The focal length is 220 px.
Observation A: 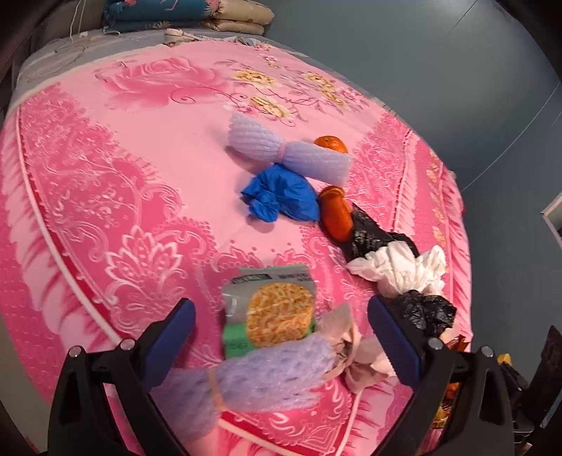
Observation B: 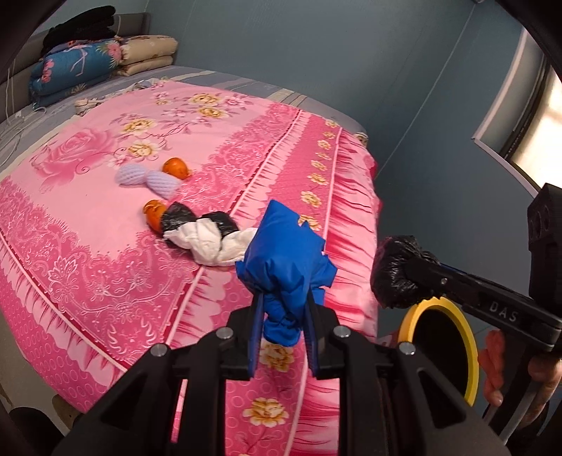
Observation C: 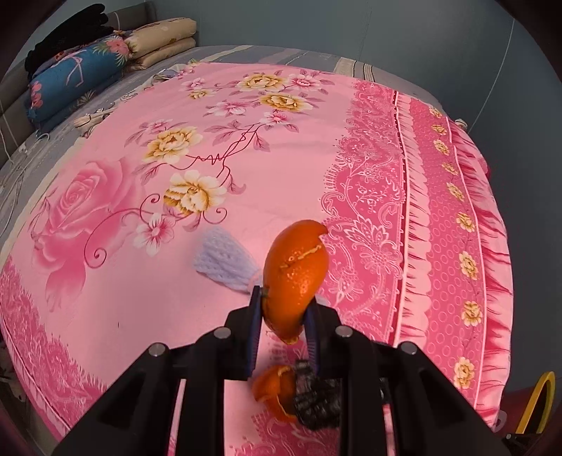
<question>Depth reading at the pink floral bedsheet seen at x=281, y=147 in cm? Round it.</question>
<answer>34</answer>
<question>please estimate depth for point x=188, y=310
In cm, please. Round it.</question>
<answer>21</answer>
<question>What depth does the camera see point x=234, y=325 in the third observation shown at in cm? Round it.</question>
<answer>9</answer>
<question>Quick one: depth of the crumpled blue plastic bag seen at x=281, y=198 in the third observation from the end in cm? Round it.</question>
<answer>21</answer>
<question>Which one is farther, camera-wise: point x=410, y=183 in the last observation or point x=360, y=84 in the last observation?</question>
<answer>point x=360, y=84 in the last observation</answer>
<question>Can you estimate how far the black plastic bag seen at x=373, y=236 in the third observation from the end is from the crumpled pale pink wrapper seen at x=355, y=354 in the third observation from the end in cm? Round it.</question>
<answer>13</answer>
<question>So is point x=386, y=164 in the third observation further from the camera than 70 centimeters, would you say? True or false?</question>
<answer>False.</answer>
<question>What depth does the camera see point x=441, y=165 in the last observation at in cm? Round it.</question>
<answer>38</answer>
